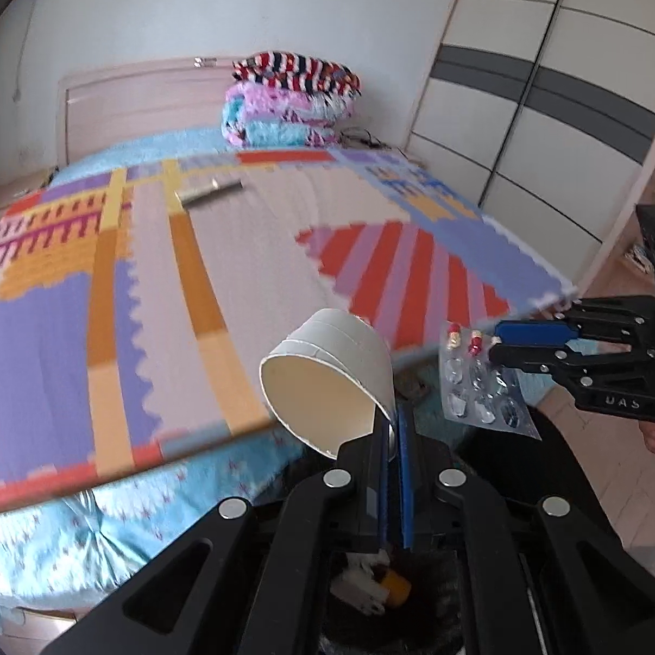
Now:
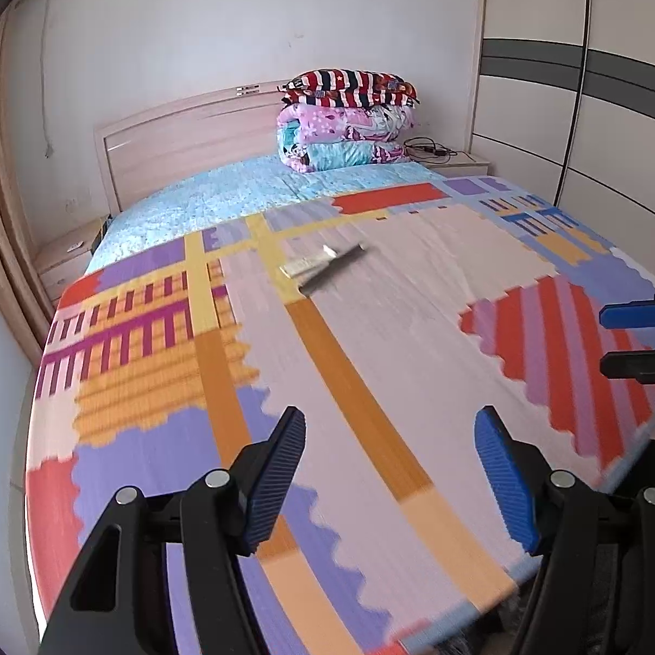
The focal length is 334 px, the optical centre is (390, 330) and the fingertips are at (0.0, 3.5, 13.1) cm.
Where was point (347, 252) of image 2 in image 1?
[228, 186]
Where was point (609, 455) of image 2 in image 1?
[404, 342]
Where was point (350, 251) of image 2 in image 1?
[231, 185]
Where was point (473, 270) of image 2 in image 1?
[328, 207]
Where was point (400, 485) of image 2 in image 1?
[202, 327]
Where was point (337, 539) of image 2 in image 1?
[144, 356]
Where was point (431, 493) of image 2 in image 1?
[223, 336]
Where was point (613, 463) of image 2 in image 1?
[408, 348]
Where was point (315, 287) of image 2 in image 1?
[195, 206]
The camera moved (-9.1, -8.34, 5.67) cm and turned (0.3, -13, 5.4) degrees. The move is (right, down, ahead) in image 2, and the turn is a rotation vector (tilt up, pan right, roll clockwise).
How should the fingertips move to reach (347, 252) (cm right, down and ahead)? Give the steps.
Same point in image 1: (228, 186)
Lens distortion: too large to triangulate
Depth ≈ 34.2 cm
Right of the camera ≈ -4.6 cm
Down from the camera ≈ -8.2 cm
From the fingertips = (right, down, depth) − fingertips = (-4.6, -8.2, 34.2) − (0.0, 3.5, 13.1) = (-4.6, -11.7, 21.1) cm
Is that point where the fingertips would close? no
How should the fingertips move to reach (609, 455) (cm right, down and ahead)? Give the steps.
Same point in image 1: (404, 342)
Lens distortion: too large to triangulate
Depth ≈ 19.5 cm
Right of the camera ≈ 16.2 cm
Down from the camera ≈ 9.3 cm
From the fingertips = (right, down, depth) − fingertips = (16.2, 9.3, 19.5) − (0.0, 3.5, 13.1) = (16.2, 5.8, 6.4) cm
Is that point where the fingertips would close? no
